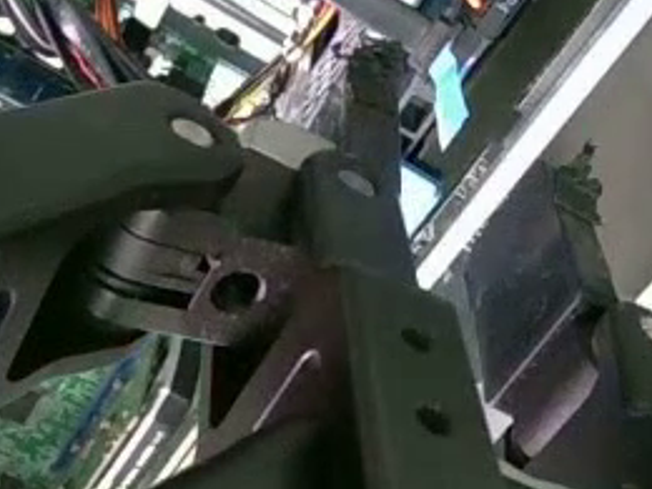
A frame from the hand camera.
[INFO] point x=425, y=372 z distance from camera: 8.7 centimeters
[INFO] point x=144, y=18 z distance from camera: 29.4 centimeters
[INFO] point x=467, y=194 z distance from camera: 21.8 centimeters
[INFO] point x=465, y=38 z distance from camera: 19.9 centimeters
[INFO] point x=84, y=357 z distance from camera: 10.4 centimeters
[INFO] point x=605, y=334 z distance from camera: 11.6 centimeters
